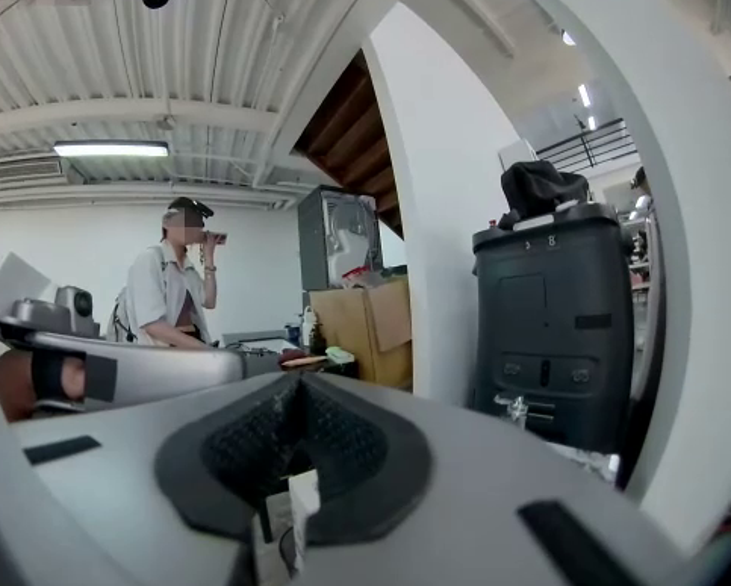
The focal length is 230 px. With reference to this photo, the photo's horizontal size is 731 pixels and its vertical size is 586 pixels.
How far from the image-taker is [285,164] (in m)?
2.22

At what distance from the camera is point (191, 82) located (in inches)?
39.88

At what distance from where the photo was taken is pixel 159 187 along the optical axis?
1.97 metres

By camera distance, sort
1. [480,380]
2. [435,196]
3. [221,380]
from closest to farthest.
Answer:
[221,380] < [480,380] < [435,196]

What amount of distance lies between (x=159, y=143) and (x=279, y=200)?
74.76 inches

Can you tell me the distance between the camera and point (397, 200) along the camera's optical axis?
97.41 inches

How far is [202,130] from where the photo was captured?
1566mm

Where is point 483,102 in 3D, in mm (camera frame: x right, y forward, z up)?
(1334, 1857, 1861)

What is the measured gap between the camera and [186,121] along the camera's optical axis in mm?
1241

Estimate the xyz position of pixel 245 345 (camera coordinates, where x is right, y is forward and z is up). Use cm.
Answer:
(-69.0, 122.2, -33.2)

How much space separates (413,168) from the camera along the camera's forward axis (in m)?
0.94

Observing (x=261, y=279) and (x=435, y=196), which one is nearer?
(x=435, y=196)

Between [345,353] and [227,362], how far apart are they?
0.92m

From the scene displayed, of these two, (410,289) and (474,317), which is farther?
(474,317)

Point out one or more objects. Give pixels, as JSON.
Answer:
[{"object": "pale scrap", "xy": [292, 504]}]

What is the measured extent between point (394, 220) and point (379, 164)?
88.2 centimetres

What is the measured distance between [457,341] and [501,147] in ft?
6.45

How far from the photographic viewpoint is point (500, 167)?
170.0 cm
